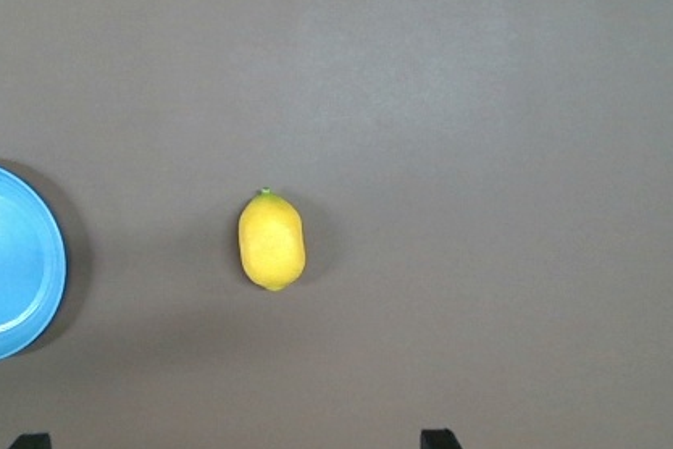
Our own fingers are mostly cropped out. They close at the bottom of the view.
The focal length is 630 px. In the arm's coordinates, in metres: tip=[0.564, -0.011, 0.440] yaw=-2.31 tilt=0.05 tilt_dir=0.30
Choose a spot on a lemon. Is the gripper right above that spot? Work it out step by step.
Lemon: at (271, 239)
Where the gripper would land: (281, 238)
Gap right in the picture ≈ -0.009 m
Gap up in the picture ≈ -0.001 m
Picture right, in the arm's axes = (cos(yaw), sin(yaw)) = (cos(-2.31), sin(-2.31)) = (-0.674, -0.739)
Picture up, in the arm's axes = (-sin(yaw), cos(yaw)) = (0.739, -0.674)
Move = gap right × picture right + gap up × picture up = -0.009 × (-0.674, -0.739) + (-0.001) × (0.739, -0.674) = (0.005, 0.007) m
Target = tip + move = (0.564, -0.011) + (0.005, 0.007) = (0.569, -0.004) m
Length of the move = √(0.005² + 0.007²) = 0.009 m
Lined up (within 0.02 m)? 0.009 < 0.02, so yes
